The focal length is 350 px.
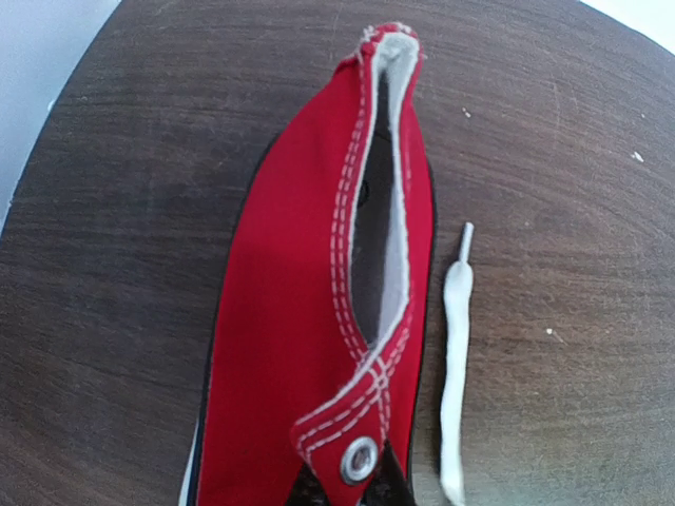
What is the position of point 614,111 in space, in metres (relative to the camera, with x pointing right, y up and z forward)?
(0.180, 0.102, 0.177)

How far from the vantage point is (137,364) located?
121mm

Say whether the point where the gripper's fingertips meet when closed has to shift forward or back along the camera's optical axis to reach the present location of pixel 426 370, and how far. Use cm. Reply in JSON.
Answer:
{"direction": "forward", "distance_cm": 3.6}

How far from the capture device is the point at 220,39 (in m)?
0.162

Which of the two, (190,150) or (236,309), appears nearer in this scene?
(236,309)

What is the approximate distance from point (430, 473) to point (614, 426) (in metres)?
0.099

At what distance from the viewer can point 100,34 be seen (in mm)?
161

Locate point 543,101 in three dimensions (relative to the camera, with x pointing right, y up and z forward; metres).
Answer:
(0.114, 0.093, 0.169)

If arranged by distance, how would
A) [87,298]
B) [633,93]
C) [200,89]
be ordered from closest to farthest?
[87,298]
[200,89]
[633,93]

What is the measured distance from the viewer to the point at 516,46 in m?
0.180

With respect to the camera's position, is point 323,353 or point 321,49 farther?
point 321,49

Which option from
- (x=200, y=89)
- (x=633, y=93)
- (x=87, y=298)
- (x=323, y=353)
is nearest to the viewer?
(x=323, y=353)

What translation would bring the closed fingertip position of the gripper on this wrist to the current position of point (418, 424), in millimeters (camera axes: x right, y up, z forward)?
(26, -8, 31)

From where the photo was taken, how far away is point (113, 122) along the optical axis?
145mm

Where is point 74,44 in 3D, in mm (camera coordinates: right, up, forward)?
(-185, 149, 160)

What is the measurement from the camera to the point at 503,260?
0.143 meters

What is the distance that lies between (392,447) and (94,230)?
0.149m

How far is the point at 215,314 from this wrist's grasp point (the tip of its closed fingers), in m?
0.071

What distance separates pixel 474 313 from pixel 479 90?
118 mm

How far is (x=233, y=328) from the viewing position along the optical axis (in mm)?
81

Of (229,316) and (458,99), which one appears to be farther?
(458,99)

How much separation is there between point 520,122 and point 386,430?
0.168m

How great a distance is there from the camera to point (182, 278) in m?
0.131

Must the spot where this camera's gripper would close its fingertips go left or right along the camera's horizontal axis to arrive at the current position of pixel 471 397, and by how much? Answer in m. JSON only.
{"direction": "right", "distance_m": 0.049}

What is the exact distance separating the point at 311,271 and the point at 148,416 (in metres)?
0.100

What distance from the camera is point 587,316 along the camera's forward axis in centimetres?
14.0

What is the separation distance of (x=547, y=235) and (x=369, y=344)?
0.398 ft
